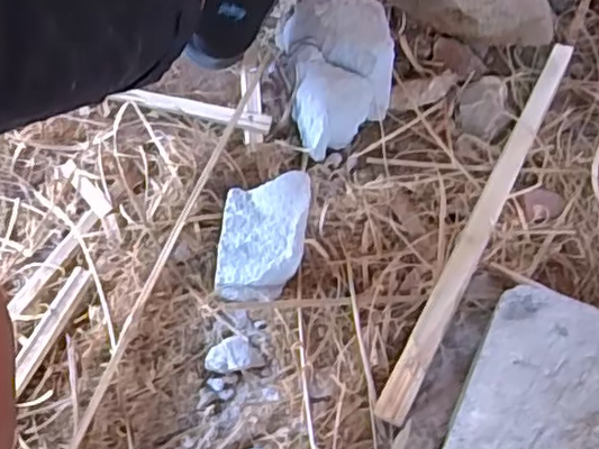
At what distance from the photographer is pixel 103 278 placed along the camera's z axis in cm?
59.8

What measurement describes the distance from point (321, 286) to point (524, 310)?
18.3 cm

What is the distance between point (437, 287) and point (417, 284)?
2.0 cm

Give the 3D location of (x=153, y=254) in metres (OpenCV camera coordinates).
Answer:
(-0.133, 0.027, 0.614)

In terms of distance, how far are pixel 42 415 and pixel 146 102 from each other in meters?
0.358

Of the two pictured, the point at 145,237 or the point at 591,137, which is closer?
the point at 145,237

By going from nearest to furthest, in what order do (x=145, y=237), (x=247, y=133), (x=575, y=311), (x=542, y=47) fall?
(x=575, y=311), (x=145, y=237), (x=247, y=133), (x=542, y=47)

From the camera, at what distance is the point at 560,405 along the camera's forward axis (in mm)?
497

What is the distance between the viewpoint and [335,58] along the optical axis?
0.743 meters

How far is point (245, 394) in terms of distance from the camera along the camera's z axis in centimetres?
57.5

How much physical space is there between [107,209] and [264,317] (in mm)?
185

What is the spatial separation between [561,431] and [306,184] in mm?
284

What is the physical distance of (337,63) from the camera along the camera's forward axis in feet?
2.439

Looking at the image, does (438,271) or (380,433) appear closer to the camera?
(380,433)

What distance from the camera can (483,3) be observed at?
80.5 centimetres

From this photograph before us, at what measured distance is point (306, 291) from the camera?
0.630 meters

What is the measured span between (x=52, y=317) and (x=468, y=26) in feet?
1.865

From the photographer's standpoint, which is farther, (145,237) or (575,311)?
(145,237)

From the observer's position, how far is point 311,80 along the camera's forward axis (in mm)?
730

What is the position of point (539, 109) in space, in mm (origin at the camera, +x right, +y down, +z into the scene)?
(273, -131, 768)

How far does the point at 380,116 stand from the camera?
76.0 centimetres

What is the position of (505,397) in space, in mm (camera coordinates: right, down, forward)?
(152, 128, 497)

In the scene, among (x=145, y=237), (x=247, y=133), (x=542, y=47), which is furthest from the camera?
(x=542, y=47)
